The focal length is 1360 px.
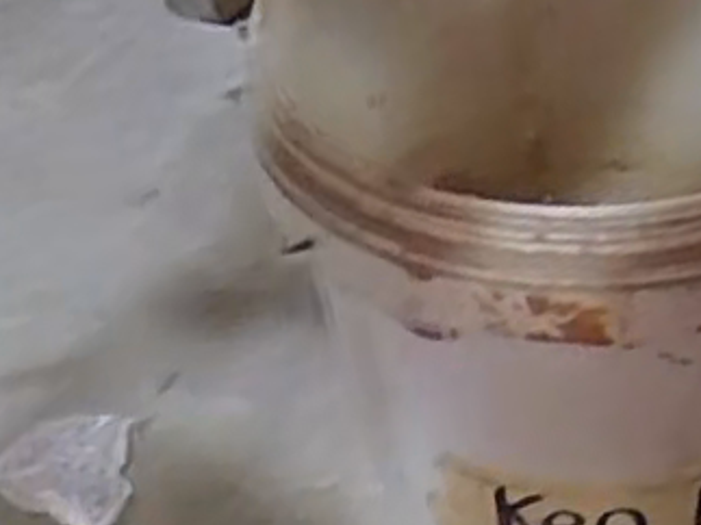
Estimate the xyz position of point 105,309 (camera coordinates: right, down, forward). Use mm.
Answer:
(-169, 33, 966)

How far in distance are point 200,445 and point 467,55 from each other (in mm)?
319

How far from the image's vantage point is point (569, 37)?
30.10 inches

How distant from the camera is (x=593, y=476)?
597 millimetres

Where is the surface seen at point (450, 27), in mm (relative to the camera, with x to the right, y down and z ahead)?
(56, -131, 762)

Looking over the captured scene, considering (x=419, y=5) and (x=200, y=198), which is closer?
(x=419, y=5)

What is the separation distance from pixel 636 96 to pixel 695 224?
0.984ft

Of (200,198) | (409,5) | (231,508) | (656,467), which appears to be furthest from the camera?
(200,198)

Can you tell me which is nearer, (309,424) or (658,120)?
(658,120)

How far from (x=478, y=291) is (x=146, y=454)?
442 millimetres

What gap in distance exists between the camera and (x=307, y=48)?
74.7 centimetres

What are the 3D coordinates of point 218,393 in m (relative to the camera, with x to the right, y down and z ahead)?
(-0.090, 0.090, 0.943)

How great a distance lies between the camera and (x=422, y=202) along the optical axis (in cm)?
51.3

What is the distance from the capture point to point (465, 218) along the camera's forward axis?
0.51m

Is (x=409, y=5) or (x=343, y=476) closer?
(x=409, y=5)

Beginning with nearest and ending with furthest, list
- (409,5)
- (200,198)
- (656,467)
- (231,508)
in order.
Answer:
(656,467)
(409,5)
(231,508)
(200,198)

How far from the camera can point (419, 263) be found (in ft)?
1.71

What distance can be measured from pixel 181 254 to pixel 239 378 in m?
0.10

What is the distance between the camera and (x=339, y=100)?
2.510 ft

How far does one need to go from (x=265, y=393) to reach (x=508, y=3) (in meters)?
0.33

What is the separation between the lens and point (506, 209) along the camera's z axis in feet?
1.62

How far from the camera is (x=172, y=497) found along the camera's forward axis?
869mm
